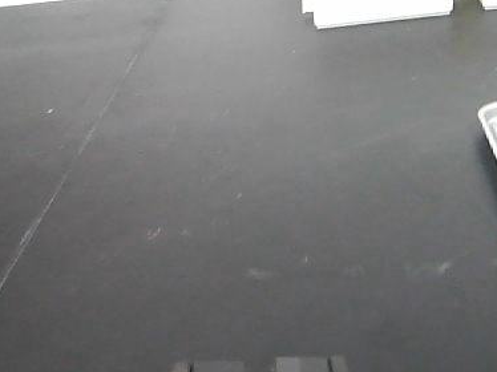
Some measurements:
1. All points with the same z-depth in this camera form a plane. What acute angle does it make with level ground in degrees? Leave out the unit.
59
